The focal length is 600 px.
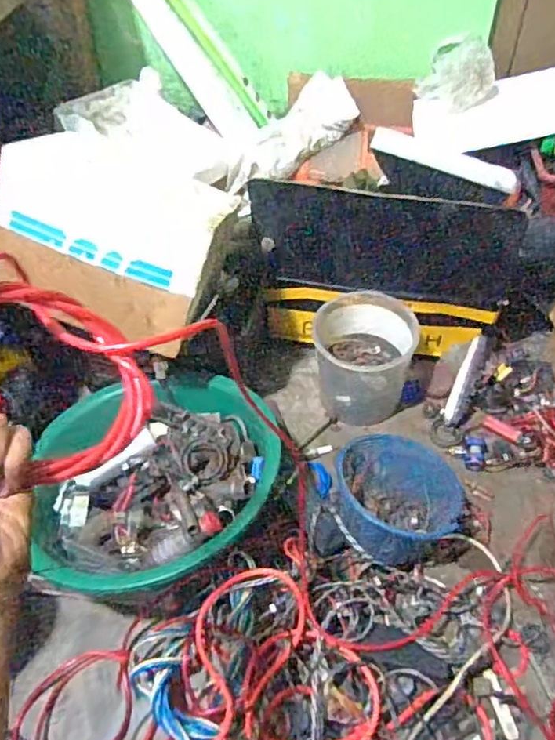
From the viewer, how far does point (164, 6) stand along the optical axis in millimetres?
938

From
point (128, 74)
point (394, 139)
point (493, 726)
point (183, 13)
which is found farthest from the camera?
point (128, 74)

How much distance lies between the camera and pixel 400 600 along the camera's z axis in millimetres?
795

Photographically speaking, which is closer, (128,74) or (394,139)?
(394,139)

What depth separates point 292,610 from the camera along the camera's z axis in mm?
743

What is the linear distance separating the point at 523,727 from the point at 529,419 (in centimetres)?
44.1

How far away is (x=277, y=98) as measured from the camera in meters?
1.105

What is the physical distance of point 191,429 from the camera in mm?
851

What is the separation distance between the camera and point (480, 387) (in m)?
0.984

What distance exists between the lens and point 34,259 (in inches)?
31.69

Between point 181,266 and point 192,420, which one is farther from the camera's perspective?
point 192,420

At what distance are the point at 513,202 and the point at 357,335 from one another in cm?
34.5

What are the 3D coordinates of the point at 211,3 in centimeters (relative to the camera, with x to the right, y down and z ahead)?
(-10.7, -60.6, 101.2)

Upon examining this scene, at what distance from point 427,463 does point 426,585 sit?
17.4 cm

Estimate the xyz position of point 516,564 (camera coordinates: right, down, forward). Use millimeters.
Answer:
(341, 276, 820)

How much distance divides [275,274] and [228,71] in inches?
13.63

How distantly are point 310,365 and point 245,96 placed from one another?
0.470 m

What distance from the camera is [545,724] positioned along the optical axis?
0.699 m

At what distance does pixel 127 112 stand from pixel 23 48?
0.188m

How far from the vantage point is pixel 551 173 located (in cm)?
93.9

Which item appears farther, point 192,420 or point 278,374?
point 278,374

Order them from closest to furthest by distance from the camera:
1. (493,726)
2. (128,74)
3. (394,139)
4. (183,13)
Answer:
(493,726) < (394,139) < (183,13) < (128,74)

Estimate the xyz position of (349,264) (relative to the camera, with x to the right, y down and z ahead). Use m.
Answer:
(0.117, -0.168, 0.953)
